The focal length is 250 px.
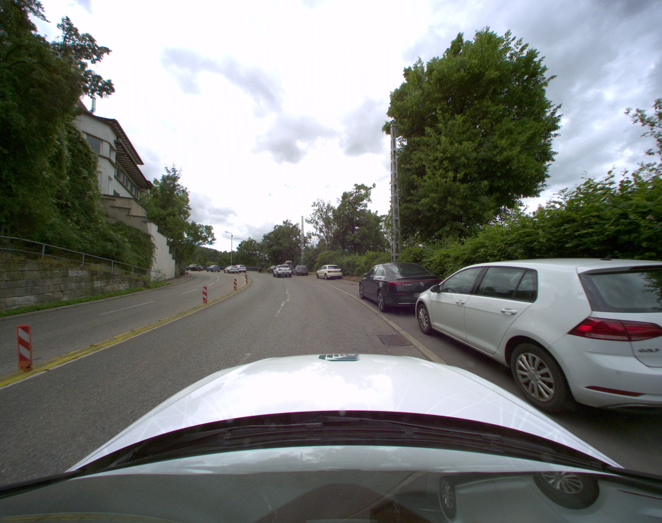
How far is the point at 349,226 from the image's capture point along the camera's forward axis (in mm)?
29653

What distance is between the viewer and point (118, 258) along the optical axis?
16.3m

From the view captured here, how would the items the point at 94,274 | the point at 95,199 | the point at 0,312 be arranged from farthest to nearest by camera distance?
the point at 95,199 > the point at 94,274 > the point at 0,312

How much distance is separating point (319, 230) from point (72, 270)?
36.0 meters

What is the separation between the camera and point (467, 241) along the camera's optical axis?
23.3 ft

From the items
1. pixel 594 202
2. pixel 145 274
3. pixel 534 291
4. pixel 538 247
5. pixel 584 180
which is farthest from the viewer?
pixel 145 274

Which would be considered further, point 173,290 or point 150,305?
point 173,290

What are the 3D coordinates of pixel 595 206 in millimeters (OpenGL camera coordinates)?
(3819, 778, -3646)

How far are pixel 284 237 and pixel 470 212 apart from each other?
36312 mm

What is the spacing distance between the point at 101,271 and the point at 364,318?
15011 millimetres

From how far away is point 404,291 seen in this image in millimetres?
6660

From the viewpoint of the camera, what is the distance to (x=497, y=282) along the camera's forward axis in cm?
330

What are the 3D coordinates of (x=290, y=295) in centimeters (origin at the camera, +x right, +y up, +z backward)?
(-228, -175, -1256)

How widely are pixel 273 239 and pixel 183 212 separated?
50.4 feet

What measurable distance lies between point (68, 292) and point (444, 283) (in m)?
15.8

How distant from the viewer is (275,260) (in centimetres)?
5003

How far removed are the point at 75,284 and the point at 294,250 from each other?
109ft

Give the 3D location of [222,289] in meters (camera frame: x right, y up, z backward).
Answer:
(-7.42, -1.91, -16.31)

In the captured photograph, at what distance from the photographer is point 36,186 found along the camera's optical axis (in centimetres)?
1083

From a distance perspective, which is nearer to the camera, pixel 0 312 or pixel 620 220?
pixel 620 220

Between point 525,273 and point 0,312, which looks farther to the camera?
point 0,312

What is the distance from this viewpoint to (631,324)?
1.98 m

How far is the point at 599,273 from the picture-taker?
2254 millimetres
